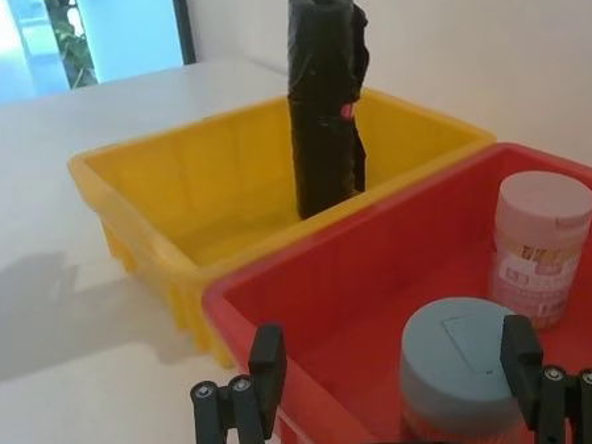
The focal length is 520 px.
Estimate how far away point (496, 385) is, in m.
0.17
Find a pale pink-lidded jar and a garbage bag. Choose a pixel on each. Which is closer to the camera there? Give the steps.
Pale pink-lidded jar: pixel (542, 243), depth ≈ 26.3 cm
Garbage bag: pixel (325, 104), depth ≈ 33.6 cm
Depths: 26.3 < 33.6
Closer to the camera: pale pink-lidded jar
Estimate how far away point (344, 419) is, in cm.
17.4
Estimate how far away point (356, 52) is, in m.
0.33
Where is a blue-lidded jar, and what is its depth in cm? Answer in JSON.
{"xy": [456, 361], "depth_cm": 17.6}
